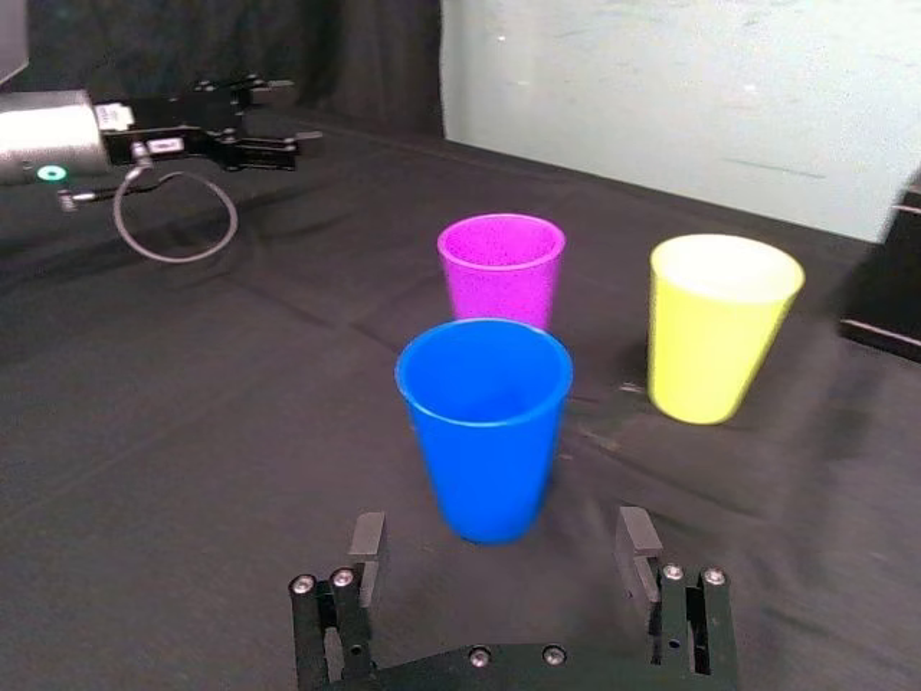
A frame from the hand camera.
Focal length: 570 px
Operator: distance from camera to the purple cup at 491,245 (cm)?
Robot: The depth is 32.7 centimetres.
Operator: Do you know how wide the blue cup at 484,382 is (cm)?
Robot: About 5.6 centimetres across.
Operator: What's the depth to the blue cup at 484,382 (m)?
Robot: It's 0.256 metres away.
